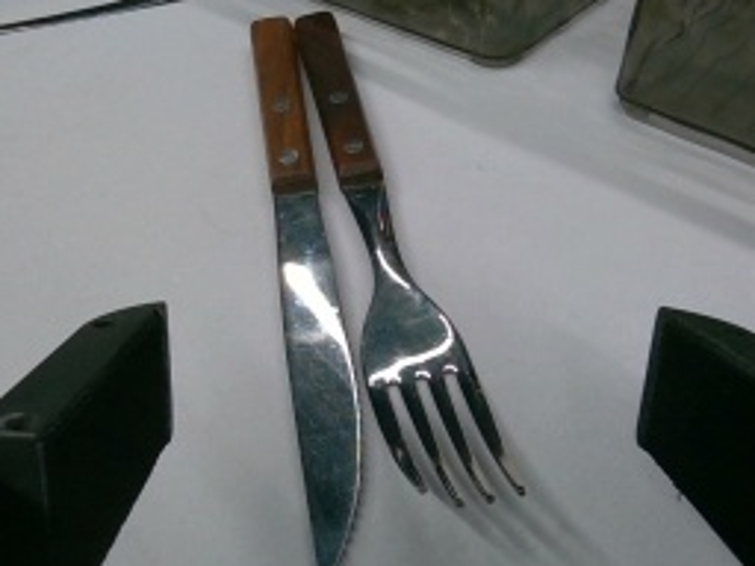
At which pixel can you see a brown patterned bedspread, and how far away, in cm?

brown patterned bedspread not visible

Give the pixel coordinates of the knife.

x=317, y=337

